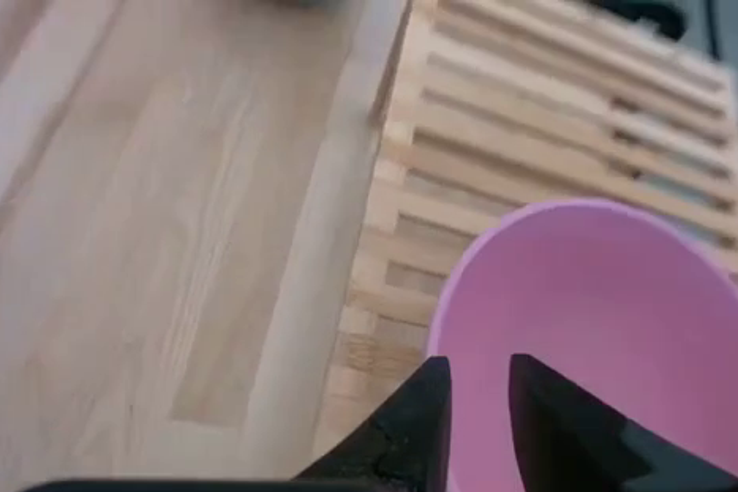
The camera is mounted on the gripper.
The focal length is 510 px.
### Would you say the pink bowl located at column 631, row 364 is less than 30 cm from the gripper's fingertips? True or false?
True

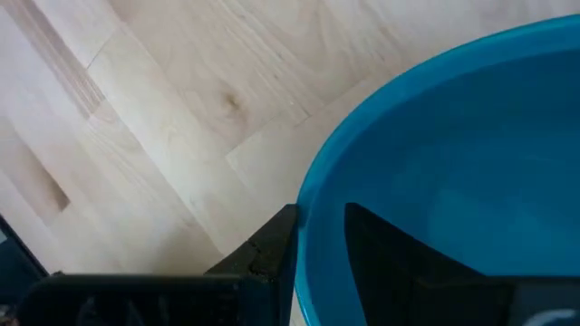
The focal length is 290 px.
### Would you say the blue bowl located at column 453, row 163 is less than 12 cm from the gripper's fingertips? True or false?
True

